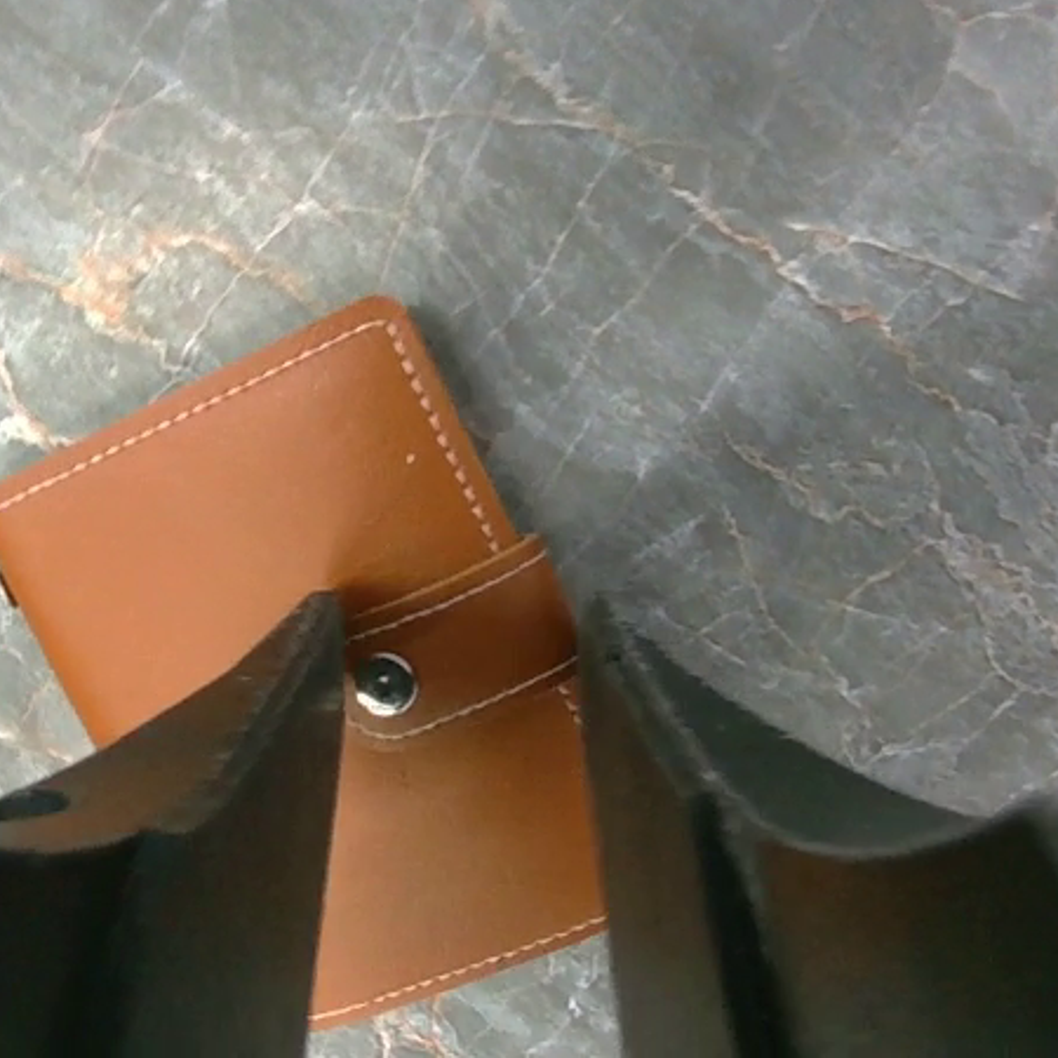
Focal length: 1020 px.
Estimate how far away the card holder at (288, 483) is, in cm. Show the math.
Physical size ≈ 10.2 cm
Opposite edges: (180, 391), (492, 970)
Size in the image = √((492 - 180)² + (970 - 391)²) = 658 px
Depth = focal length · physical size / size in the image = 1020 · 10.2 / 658 = 15.8 cm
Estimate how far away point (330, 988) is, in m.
0.164
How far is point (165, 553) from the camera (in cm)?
15.2
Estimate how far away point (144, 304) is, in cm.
16.3
